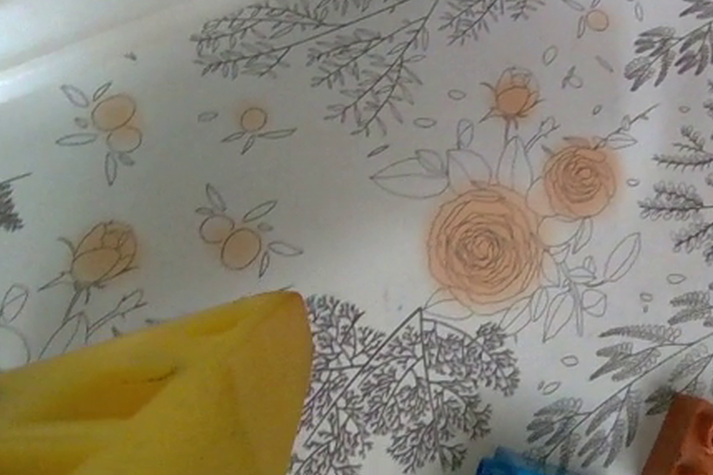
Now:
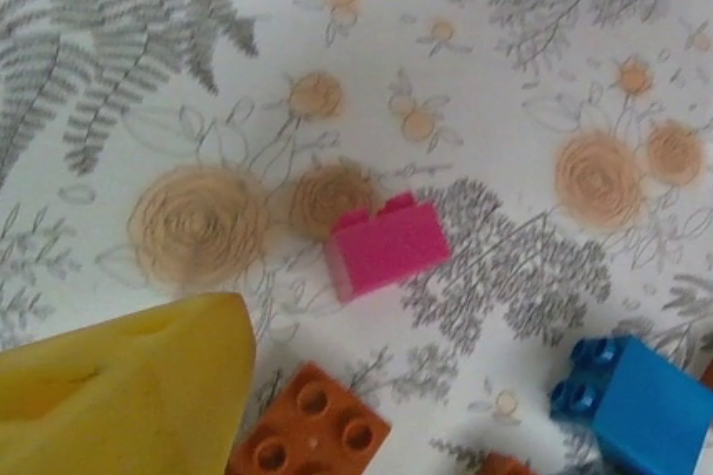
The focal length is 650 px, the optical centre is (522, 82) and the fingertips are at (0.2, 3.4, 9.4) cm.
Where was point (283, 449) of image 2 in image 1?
out of view
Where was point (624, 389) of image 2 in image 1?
out of view
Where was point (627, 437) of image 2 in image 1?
out of view
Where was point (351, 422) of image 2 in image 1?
out of view
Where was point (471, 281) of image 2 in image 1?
[338, 420]
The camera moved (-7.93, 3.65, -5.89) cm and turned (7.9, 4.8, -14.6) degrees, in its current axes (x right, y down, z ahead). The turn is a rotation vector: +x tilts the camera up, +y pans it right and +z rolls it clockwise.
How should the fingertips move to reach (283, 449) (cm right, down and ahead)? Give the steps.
Same point in image 1: out of view, so can't triangulate
Depth ≈ 17.3 cm
Right of the camera ≈ -6.5 cm
Down from the camera ≈ 9.9 cm
From the fingertips = (right, down, depth) − fingertips = (-6.5, 9.9, 17.3) − (0.2, 3.4, 9.4) = (-6.7, 6.5, 7.9) cm
Between the fingers? no
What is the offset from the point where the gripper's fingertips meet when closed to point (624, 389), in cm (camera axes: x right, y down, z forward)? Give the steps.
Same point in image 1: out of view, so can't triangulate
Depth ≈ 20.4 cm
Right of the camera = (x − centre x) × depth / focal length = (624 − 522) × 20.4 / 650 = 3.2 cm
Down from the camera = (y − centre y) × depth / focal length = (389 − 82) × 20.4 / 650 = 9.6 cm
From the fingertips = (right, down, depth) − fingertips = (3.2, 9.6, 20.4) − (0.2, 3.4, 9.4) = (3.0, 6.2, 11.0) cm
Between the fingers? no
